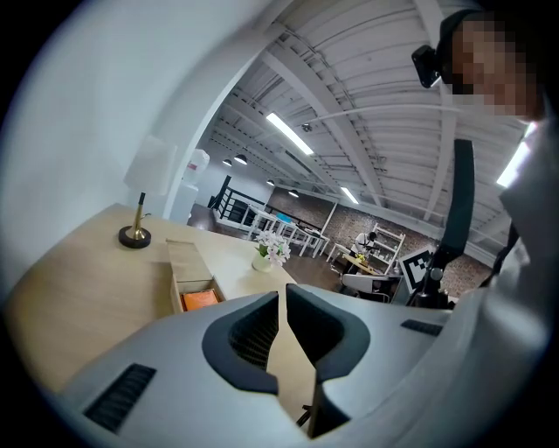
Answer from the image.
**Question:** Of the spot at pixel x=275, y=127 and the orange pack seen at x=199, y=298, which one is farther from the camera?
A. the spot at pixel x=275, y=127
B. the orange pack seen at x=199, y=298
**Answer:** A

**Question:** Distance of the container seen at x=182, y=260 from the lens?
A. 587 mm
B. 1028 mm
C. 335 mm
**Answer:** C

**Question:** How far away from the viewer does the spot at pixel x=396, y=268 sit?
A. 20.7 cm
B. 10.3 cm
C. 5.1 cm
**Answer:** A

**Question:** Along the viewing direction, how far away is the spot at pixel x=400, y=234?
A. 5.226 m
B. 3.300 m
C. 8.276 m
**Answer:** B

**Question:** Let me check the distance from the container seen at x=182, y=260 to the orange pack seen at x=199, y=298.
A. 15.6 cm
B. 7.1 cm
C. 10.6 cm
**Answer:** A

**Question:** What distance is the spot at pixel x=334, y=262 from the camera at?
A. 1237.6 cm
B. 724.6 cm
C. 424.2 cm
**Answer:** C

